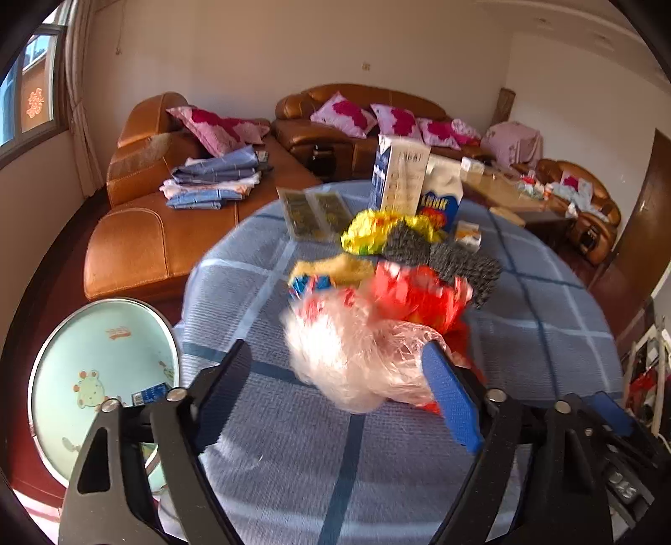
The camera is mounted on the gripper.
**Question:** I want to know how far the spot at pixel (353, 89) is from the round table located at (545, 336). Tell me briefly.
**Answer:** Straight line: 261.7 cm.

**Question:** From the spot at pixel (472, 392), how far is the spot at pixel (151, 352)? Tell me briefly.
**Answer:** Somewhere around 35.0 cm.

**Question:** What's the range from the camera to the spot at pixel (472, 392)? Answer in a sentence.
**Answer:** That's 7.2 cm.

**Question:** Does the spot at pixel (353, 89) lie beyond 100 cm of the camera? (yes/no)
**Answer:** yes

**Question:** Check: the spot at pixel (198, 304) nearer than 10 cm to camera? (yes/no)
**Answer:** no

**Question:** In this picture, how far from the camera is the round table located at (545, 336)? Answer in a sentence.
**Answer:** Its depth is about 22.6 cm.

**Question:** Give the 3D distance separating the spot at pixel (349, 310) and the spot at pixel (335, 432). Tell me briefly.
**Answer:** Best guess: 8.4 cm.

